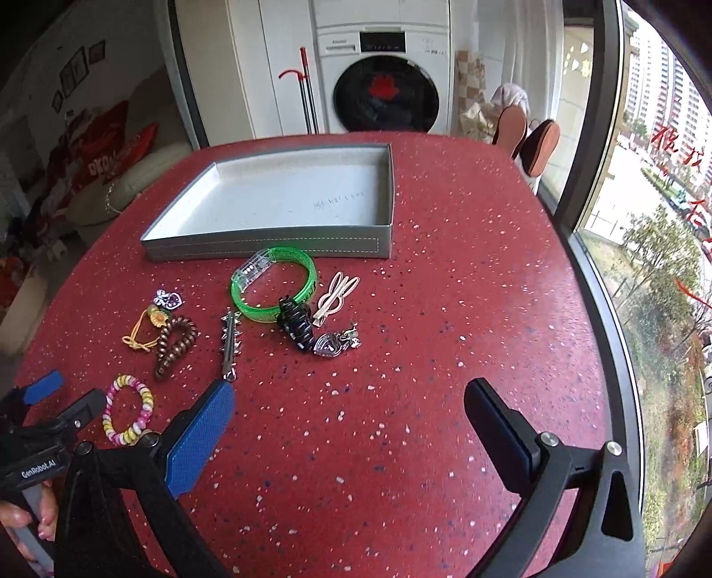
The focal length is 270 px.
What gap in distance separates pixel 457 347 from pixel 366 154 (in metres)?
0.305

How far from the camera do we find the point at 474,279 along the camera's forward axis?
0.221 metres

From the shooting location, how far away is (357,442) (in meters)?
0.151

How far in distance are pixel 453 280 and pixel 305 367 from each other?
0.140m

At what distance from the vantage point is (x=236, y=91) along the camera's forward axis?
815 millimetres

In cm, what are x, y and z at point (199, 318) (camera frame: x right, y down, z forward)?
(-13.4, 1.3, 21.9)

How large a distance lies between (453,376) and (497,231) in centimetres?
17.9

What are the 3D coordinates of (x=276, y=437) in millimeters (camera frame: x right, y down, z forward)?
(-46, 85, 155)

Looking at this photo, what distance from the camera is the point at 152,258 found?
0.274 m

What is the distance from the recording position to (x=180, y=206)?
0.316m

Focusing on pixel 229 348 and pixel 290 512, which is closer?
pixel 290 512

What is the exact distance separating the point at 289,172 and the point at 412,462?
1.291ft

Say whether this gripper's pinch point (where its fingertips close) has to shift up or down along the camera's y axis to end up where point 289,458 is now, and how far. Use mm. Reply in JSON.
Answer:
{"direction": "down", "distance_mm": 59}

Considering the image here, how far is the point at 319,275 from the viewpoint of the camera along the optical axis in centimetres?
23.7

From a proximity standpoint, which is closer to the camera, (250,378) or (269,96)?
(250,378)

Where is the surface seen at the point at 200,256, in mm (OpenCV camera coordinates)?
(-161, -52, 264)

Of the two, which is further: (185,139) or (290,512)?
(185,139)

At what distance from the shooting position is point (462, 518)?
112mm

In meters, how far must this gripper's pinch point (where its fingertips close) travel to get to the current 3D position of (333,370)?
0.055

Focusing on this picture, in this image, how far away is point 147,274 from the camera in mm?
270

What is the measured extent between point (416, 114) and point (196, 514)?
4.671ft

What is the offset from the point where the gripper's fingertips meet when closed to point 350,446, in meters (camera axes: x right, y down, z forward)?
(0.000, 0.049, 0.020)

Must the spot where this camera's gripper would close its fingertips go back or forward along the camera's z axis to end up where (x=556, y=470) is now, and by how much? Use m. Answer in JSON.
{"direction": "back", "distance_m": 0.082}

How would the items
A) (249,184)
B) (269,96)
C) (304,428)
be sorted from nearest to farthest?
(304,428) → (249,184) → (269,96)

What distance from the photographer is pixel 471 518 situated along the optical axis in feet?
0.365

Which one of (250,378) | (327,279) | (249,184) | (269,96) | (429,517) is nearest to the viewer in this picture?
(429,517)

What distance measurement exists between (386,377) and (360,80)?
4.287 ft
